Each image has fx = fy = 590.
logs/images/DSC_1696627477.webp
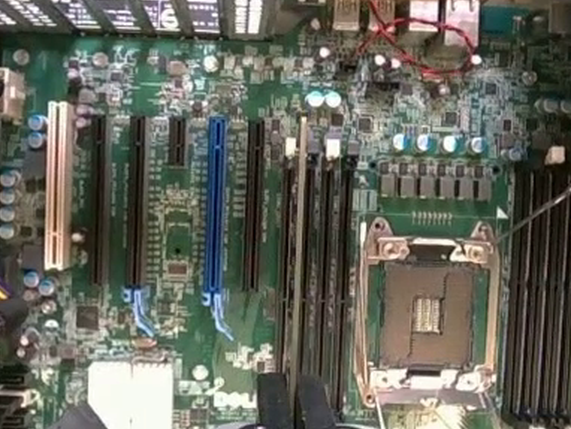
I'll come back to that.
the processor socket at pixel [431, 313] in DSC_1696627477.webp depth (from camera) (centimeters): 32.1
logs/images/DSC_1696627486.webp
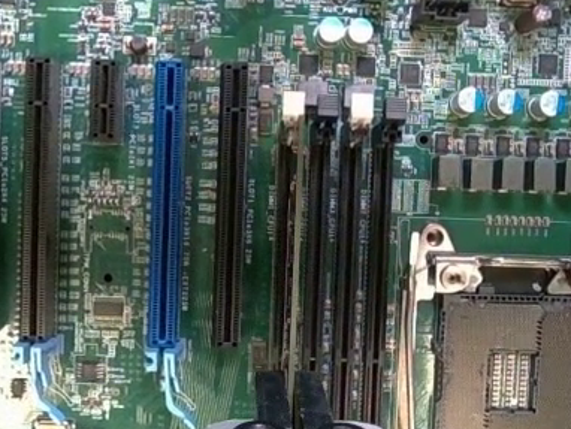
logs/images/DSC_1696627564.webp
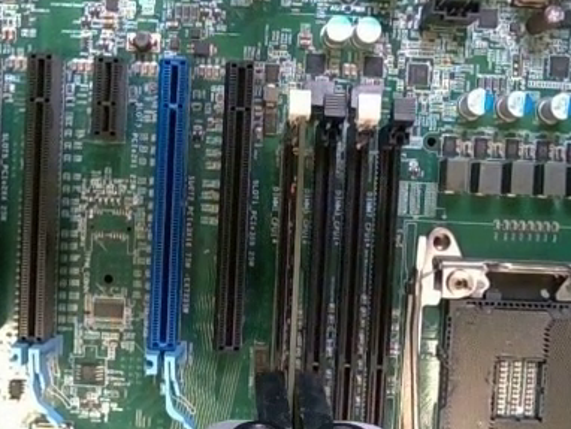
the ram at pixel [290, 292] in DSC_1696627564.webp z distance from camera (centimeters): 18.8
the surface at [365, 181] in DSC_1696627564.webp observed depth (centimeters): 19.0
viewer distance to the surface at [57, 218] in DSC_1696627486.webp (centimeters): 18.4
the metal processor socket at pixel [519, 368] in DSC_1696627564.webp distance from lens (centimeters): 19.7
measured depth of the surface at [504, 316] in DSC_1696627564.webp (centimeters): 19.6
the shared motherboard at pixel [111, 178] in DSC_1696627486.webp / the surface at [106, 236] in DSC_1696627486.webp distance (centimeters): 1.9
